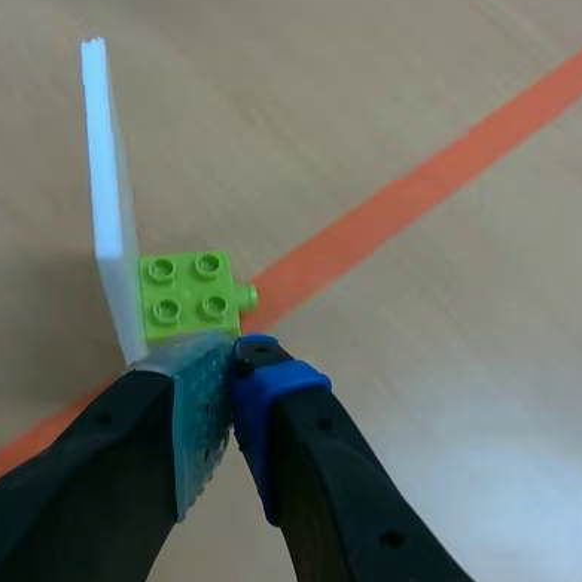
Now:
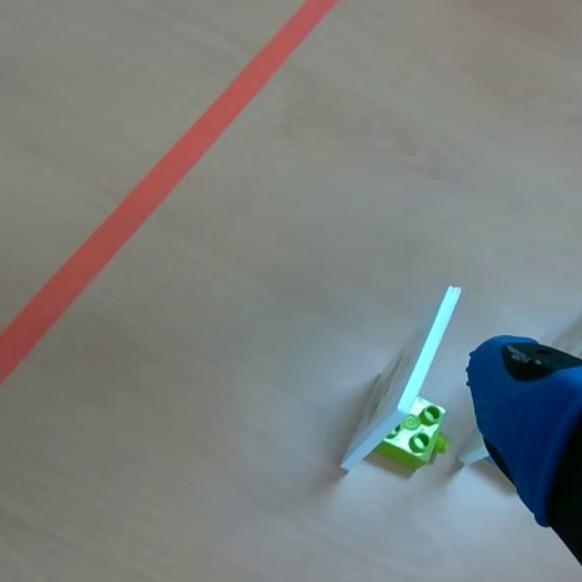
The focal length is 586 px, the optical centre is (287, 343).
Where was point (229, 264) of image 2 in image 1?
[480, 353]
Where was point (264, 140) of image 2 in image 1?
[565, 178]
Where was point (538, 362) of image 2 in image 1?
on the gripper
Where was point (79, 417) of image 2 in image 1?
[201, 533]
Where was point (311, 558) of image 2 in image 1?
out of view
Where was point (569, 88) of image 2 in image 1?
out of view
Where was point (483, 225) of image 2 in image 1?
out of view
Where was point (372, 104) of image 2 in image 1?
out of view
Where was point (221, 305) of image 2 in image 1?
[454, 416]
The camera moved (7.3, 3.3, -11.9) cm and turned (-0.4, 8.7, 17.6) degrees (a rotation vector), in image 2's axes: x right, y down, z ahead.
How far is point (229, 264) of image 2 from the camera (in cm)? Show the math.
Match in image 1: (480, 353)
Lens distortion: small
Without the rotation = (480, 353) rotated by (0.4, -8.7, -17.6) degrees = (380, 305)
Parallax in x = 380 − 229 = 151 px
Pixels from centre = 380 − 287 = 93 px
Depth = (focal length × move right − pixels from centre × move ahead) / parallax = (586 × 7.3 − 93 × (-11.9)) / 151 = (4277.8 − (-1106.7)) / 151 = 5384.5 / 151 = 35.7 cm
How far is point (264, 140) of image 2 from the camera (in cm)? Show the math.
Match in image 1: (565, 178)
Lens distortion: small
Without the rotation = (565, 178) rotated by (0.4, -8.7, -17.6) degrees = (405, 122)
Parallax in x = 405 − 264 = 141 px
Pixels from centre = 405 − 287 = 118 px
Depth = (focal length × move right − pixels from centre × move ahead) / parallax = (586 × 7.3 − 118 × (-11.9)) / 141 = (4277.8 − (-1404.2)) / 141 = 5682 / 141 = 40.3 cm
